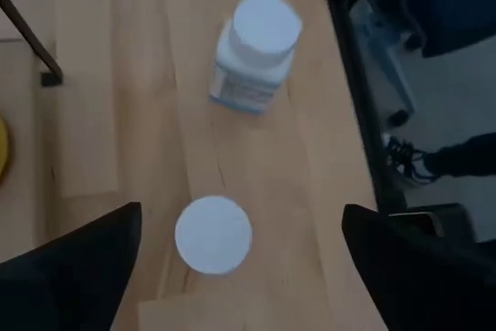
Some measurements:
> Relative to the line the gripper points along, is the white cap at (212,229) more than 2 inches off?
no
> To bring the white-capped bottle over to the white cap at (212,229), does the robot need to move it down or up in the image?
down
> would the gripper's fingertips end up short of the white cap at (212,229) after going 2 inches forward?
no
